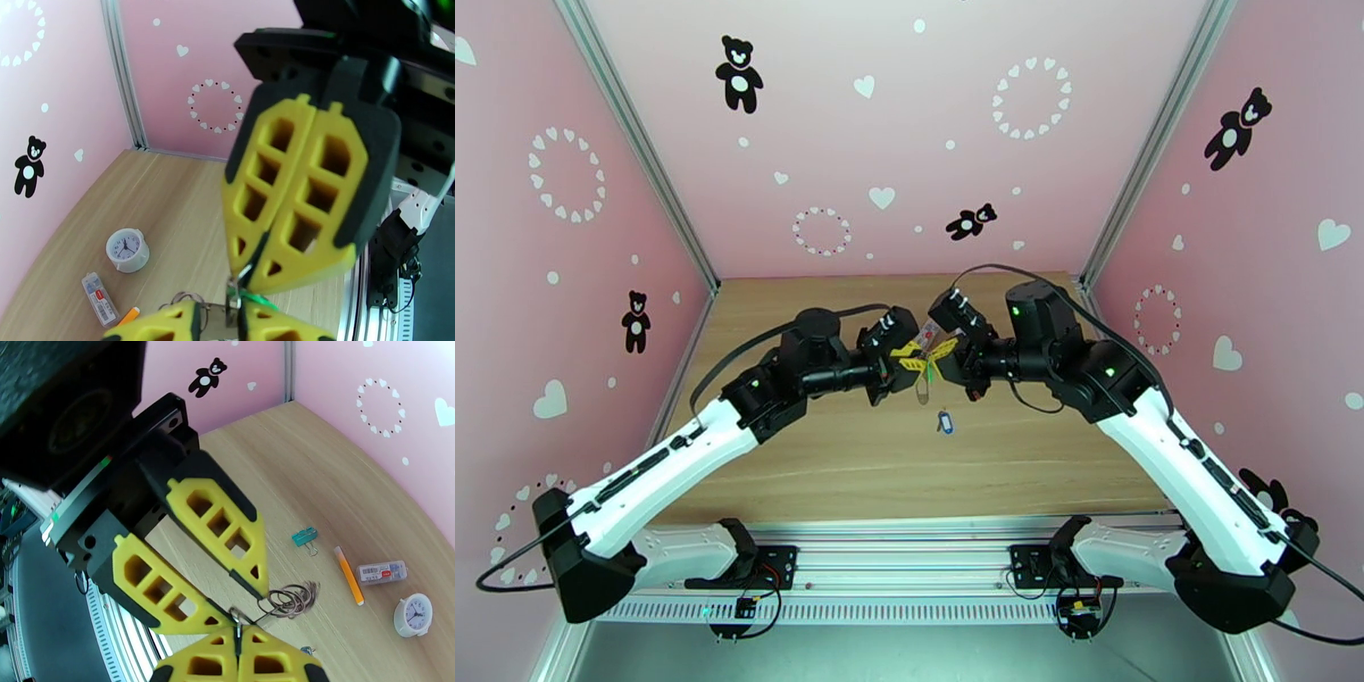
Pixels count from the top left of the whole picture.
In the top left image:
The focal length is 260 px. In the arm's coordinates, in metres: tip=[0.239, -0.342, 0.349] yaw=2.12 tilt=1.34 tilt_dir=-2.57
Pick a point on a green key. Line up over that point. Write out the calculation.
Green key: pixel (257, 298)
Going straight down, the gripper lands at: (225, 308)
Gap right in the image ~ 0.012 m
Gap up in the image ~ 0.001 m
Image right, in the arm's axes = (cos(yaw), sin(yaw)) = (cos(2.12), sin(2.12)) = (-0.522, 0.853)
Image up, in the arm's axes = (-sin(yaw), cos(yaw)) = (-0.853, -0.522)
Move = gap right * image right + gap up * image up = 0.012 * (-0.522, 0.853) + 0.001 * (-0.853, -0.522) = (-0.007, 0.010) m
Goal = tip + move = (0.239, -0.342) + (-0.007, 0.010) = (0.232, -0.332) m
Length of the move = sqrt((-0.007)**2 + 0.010**2) = 0.012 m
Already lined up (within 0.02 m)? 0.012 < 0.02, so yes
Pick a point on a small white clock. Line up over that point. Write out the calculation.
Small white clock: pixel (126, 251)
Going straight down, the gripper lands at: (225, 308)
Gap right in the image ~ -0.219 m
Gap up in the image ~ 0.240 m
Image right, in the arm's axes = (cos(yaw), sin(yaw)) = (cos(2.12), sin(2.12)) = (-0.522, 0.853)
Image up, in the arm's axes = (-sin(yaw), cos(yaw)) = (-0.853, -0.522)
Move = gap right * image right + gap up * image up = -0.219 * (-0.522, 0.853) + 0.240 * (-0.853, -0.522) = (-0.090, -0.312) m
Goal = tip + move = (0.239, -0.342) + (-0.090, -0.312) = (0.149, -0.654) m
Length of the move = sqrt((-0.090)**2 + (-0.312)**2) = 0.325 m
Already lined up (within 0.02 m)? 0.325 >= 0.02, so no
